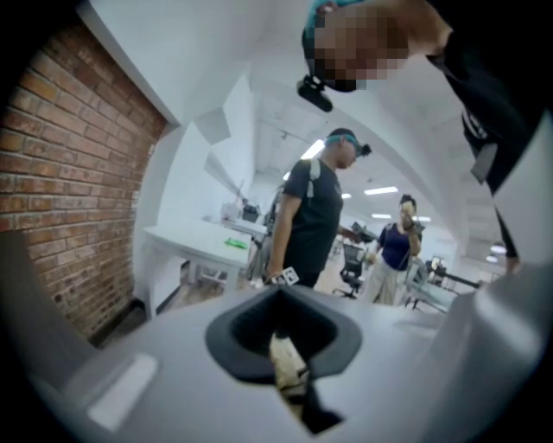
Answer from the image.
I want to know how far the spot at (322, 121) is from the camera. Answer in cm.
203 cm
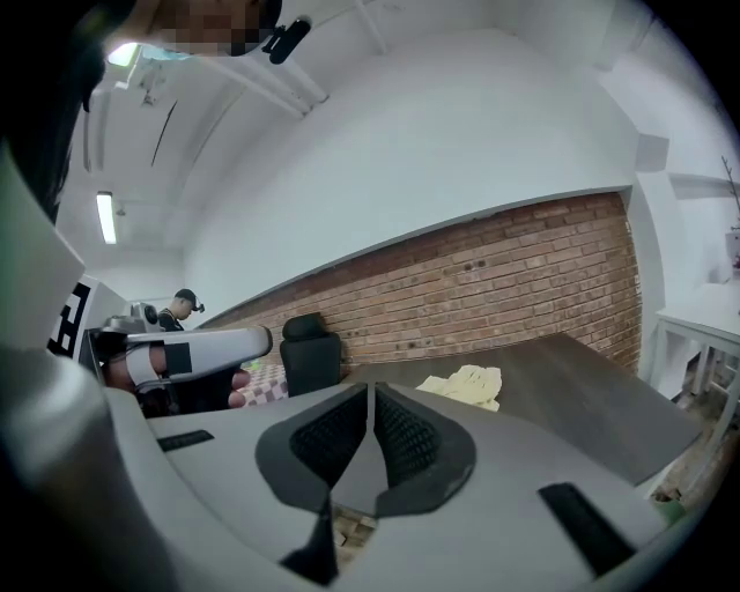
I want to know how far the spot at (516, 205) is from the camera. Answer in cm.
60 cm
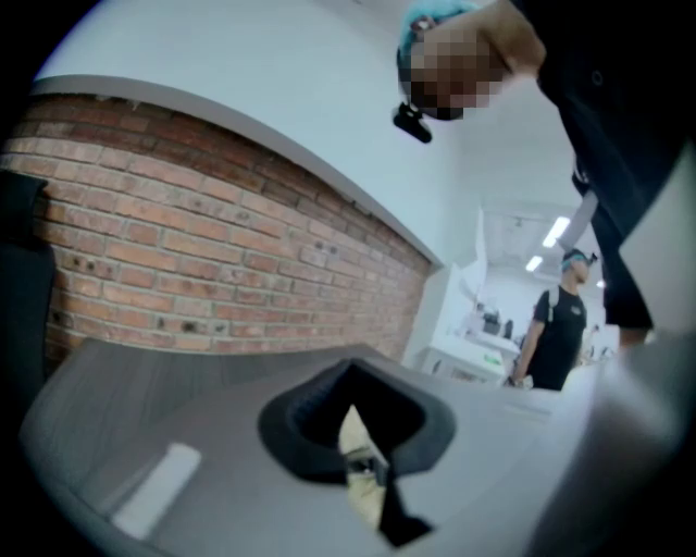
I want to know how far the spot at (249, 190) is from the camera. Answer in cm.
41 cm
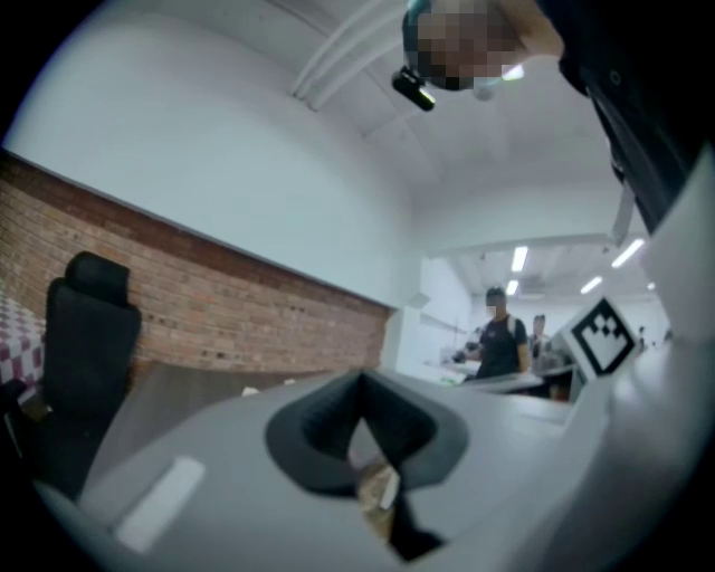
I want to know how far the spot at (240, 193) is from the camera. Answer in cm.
70 cm
